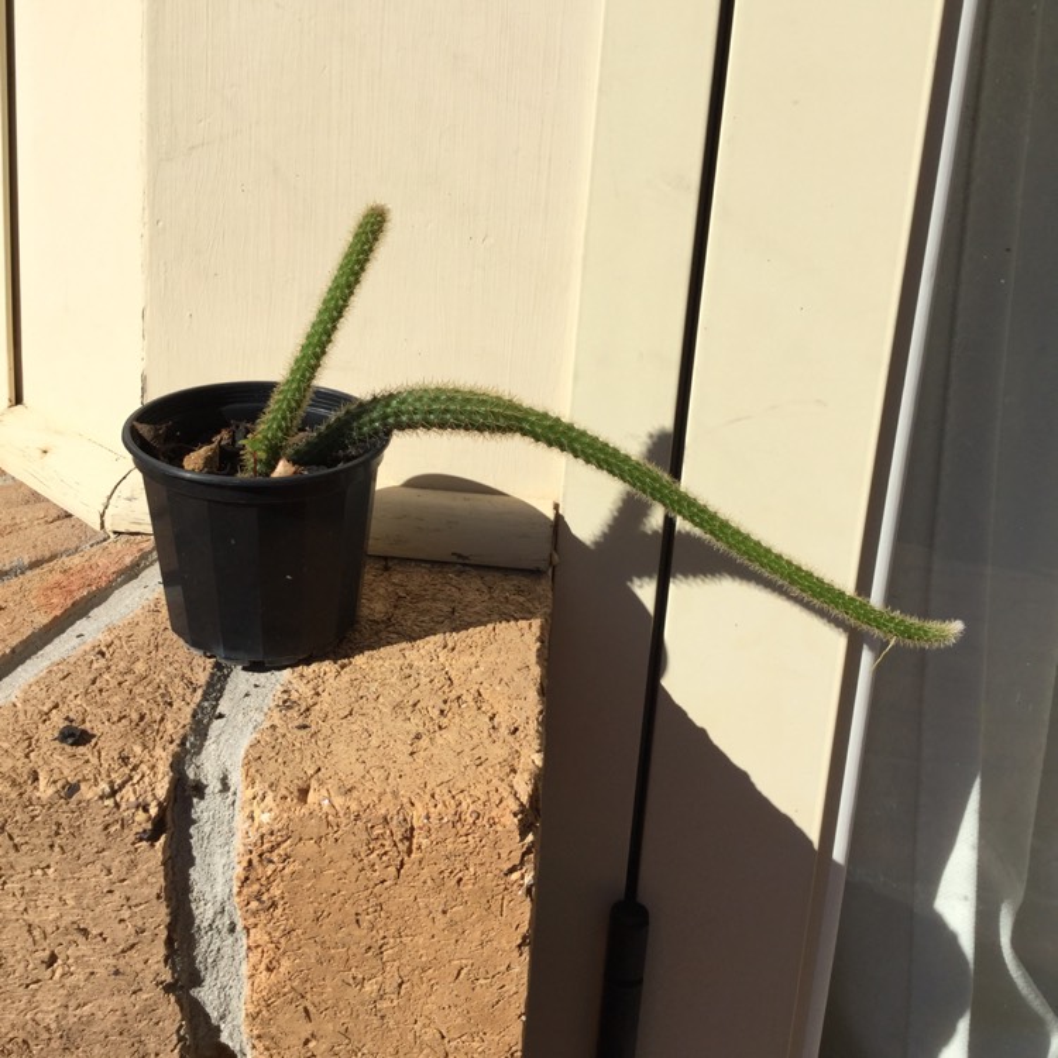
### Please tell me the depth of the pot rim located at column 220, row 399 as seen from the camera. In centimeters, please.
69.8 cm

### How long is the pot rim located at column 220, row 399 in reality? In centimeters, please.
10.1 cm

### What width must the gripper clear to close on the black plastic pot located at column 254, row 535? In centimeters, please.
10.7 cm

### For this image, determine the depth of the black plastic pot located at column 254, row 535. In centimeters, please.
62.8 cm

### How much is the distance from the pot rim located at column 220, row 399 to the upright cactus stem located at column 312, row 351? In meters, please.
0.071 m

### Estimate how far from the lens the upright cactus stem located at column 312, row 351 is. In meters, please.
0.644 m

